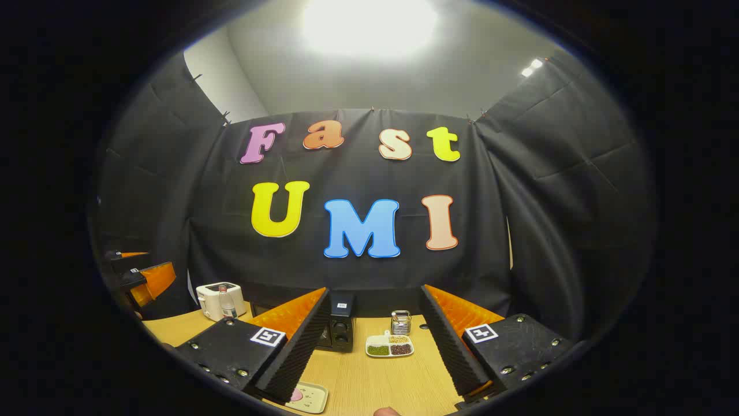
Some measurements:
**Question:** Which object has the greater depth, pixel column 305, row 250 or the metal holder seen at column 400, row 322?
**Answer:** pixel column 305, row 250

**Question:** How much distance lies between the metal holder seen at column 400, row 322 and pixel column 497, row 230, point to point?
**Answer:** 27.8 inches

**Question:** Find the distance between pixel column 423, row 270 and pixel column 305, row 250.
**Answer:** 21.3 inches

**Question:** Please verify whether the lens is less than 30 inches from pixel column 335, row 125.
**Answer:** no

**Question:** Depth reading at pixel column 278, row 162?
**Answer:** 34.2 inches

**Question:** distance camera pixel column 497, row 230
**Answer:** 31.9 inches

